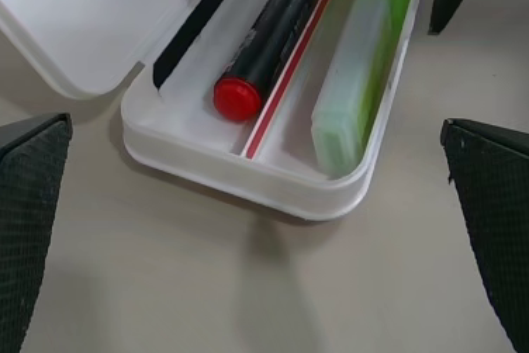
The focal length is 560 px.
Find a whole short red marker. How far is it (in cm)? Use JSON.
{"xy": [245, 83], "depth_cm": 19.9}
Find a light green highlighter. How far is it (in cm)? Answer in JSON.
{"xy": [349, 100], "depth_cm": 18.3}
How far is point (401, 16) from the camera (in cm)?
23.2
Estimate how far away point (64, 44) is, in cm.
18.2
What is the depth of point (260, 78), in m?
0.204
